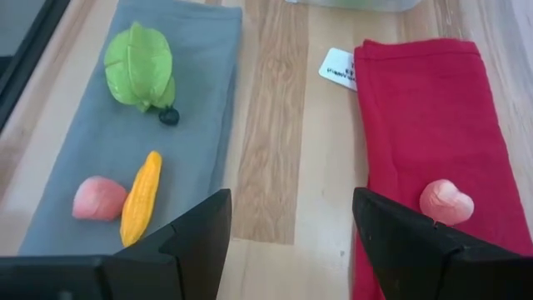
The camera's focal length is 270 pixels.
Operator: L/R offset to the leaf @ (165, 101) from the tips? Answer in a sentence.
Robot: The lateral offset of the leaf @ (165, 101) from the gripper fingertips is 9 cm left.
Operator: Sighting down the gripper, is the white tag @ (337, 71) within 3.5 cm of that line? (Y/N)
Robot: N.
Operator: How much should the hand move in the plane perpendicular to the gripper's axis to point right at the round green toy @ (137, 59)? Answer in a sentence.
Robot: To aim the arm at the round green toy @ (137, 59), jog it 10 cm left and 5 cm up.
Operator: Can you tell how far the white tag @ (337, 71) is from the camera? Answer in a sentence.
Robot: The image puts the white tag @ (337, 71) at a depth of 25 cm.
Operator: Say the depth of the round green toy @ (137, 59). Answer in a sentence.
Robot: From the viewpoint of this photo, the round green toy @ (137, 59) is 19 cm away.
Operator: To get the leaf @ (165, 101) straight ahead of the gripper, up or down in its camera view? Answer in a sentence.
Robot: In the gripper's camera frame, the direction toward the leaf @ (165, 101) is up.
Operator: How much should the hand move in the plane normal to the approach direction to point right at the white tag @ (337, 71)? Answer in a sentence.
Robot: The sideways and vertical offset from the gripper's axis to the white tag @ (337, 71) is 5 cm right and 4 cm up.
